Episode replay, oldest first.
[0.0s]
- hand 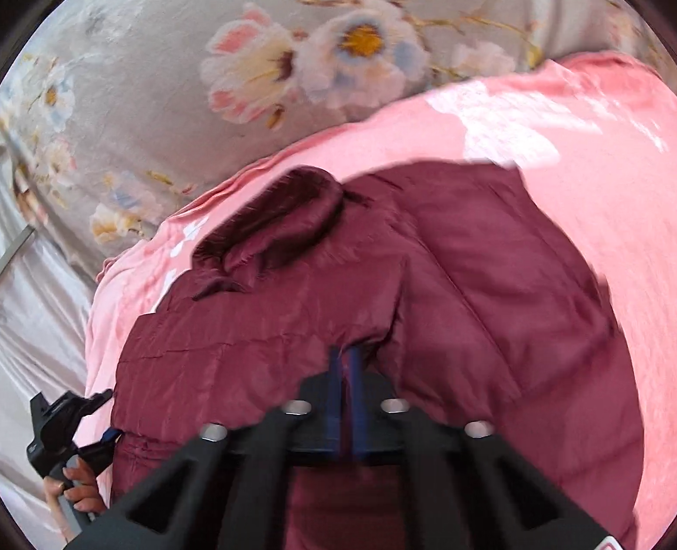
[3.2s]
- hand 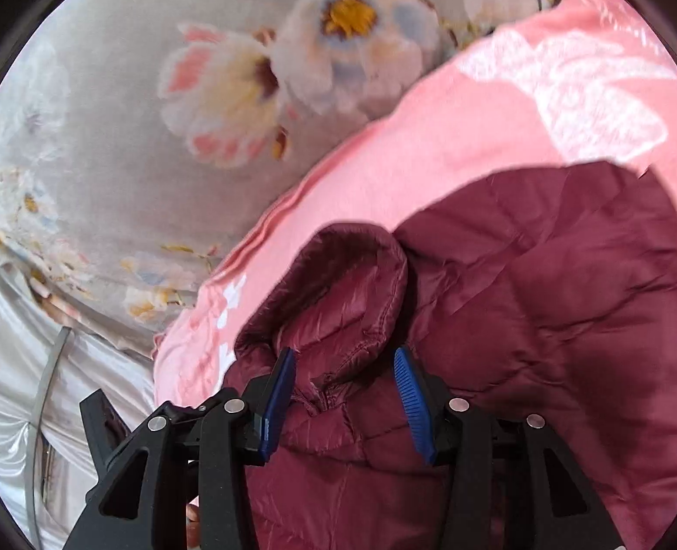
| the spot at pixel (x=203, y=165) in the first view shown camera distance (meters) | 0.46 |
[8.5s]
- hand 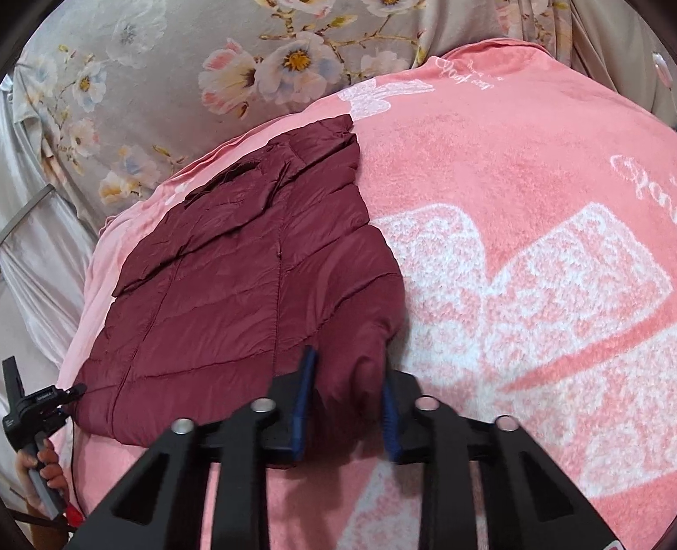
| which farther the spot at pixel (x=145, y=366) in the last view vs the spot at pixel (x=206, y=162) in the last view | spot at pixel (x=206, y=162) in the last view |
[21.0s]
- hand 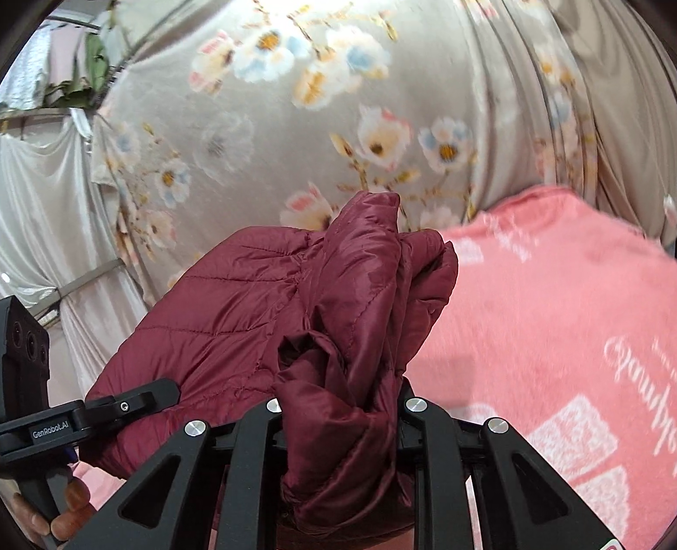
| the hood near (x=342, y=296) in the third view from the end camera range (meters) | 0.23 |
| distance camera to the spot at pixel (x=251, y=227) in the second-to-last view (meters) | 0.27 |
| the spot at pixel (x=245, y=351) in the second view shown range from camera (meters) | 0.29 |
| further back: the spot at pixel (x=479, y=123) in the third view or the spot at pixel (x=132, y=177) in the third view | spot at pixel (x=132, y=177) in the third view |
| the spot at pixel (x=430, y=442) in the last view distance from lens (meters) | 0.06 |
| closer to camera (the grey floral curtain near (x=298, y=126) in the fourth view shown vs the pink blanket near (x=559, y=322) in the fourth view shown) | pink blanket |
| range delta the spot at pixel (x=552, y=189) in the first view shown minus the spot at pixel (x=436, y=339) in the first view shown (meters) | 0.04 |
